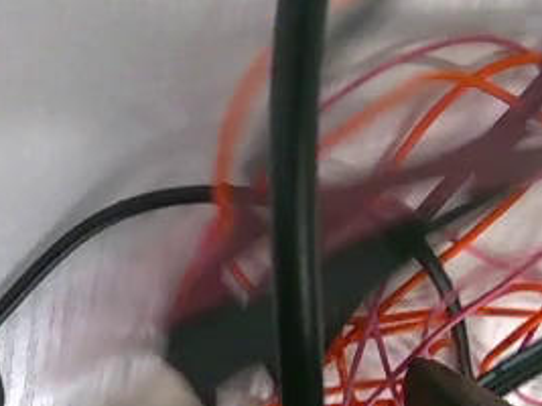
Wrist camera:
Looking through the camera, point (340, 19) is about 13.3 cm away.
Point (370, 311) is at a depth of 16.0 cm.
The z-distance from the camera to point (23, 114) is 12.4 cm.
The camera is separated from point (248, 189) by 14.0 cm.
